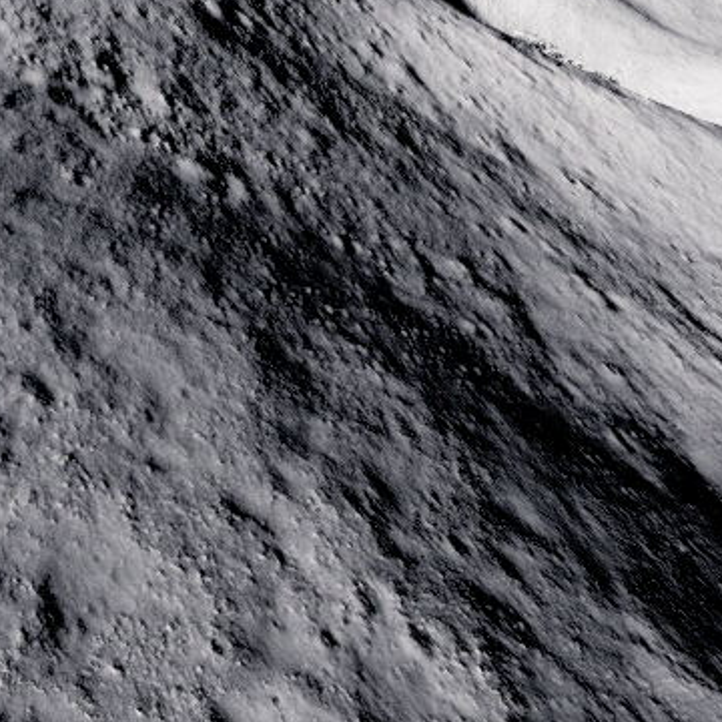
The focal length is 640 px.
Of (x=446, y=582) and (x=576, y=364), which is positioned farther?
(x=576, y=364)

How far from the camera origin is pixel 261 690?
23.7 ft

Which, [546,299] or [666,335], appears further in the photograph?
[666,335]

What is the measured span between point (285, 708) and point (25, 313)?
7514 mm

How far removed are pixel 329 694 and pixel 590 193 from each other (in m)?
29.5

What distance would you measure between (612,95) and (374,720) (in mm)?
42512

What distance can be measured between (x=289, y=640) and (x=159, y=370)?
519 cm

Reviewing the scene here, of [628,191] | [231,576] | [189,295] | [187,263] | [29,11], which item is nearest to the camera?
[231,576]

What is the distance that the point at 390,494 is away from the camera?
11.0 meters

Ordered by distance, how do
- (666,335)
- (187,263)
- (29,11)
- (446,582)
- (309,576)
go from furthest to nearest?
(666,335) > (29,11) > (187,263) > (446,582) > (309,576)

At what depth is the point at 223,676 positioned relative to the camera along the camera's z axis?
7115 mm

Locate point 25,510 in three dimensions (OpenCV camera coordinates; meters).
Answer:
(-4.35, 1.92, 7.58)

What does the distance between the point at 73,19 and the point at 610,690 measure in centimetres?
2202

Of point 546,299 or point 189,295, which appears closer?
point 189,295

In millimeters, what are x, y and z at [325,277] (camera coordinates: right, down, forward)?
(-962, -1921, 16088)

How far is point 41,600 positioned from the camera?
6796mm

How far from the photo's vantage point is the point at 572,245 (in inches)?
1081

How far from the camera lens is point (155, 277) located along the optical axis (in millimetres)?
12712

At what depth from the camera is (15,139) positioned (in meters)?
13.9

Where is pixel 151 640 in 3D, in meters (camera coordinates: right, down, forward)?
(-2.52, 3.36, 7.04)

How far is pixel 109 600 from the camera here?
7182 mm

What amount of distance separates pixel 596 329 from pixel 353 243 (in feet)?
28.8

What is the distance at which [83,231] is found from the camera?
12.7 meters
